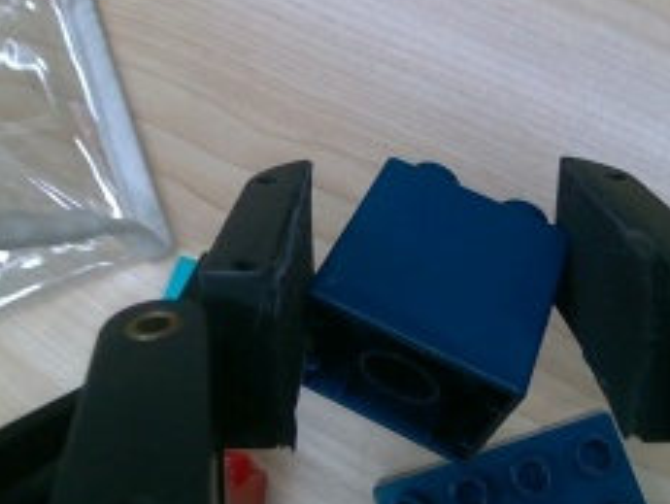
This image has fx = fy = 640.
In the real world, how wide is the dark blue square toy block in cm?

~3.2 cm

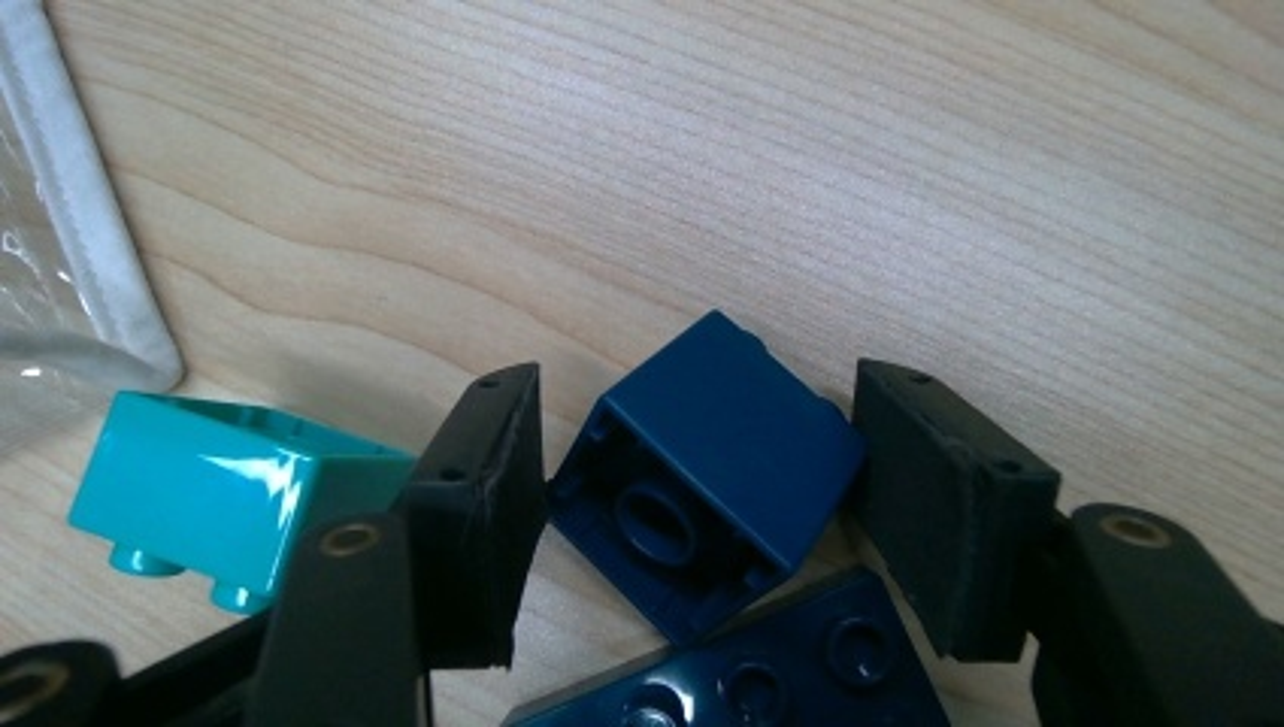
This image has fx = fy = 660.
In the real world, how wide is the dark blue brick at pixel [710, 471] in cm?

~3.6 cm

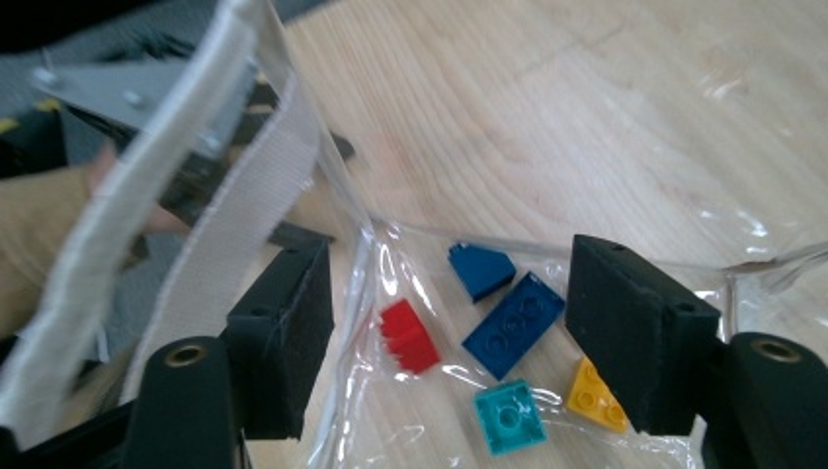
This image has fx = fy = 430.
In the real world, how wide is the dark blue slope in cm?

~2.8 cm

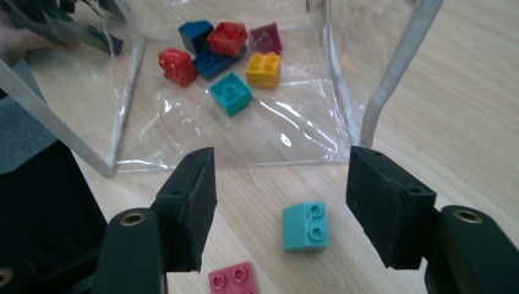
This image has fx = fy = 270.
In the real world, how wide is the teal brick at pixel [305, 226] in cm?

~3.4 cm

